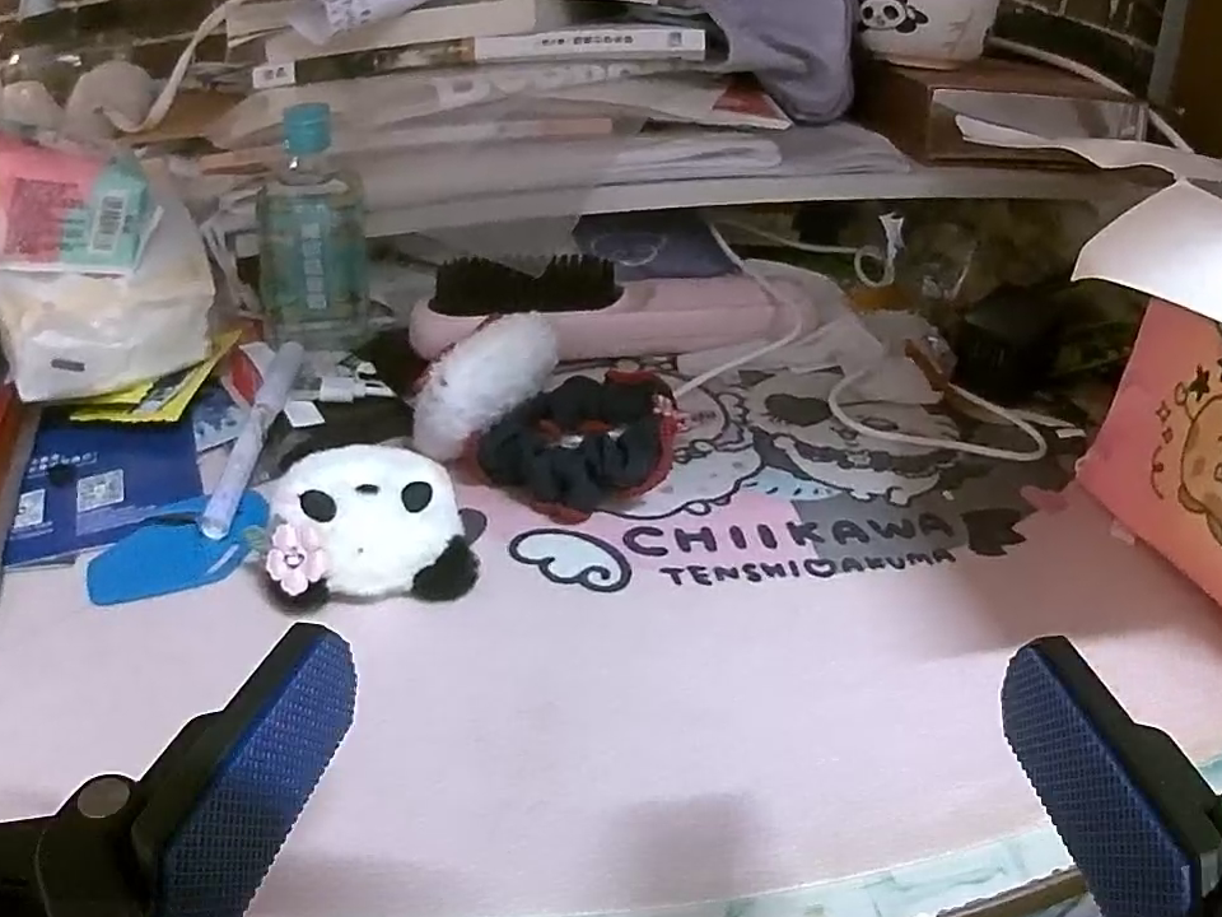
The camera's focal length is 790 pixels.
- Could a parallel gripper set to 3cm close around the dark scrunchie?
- No
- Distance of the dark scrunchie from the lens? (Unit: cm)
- About 26.2cm
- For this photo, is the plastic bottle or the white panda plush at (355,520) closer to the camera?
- The white panda plush
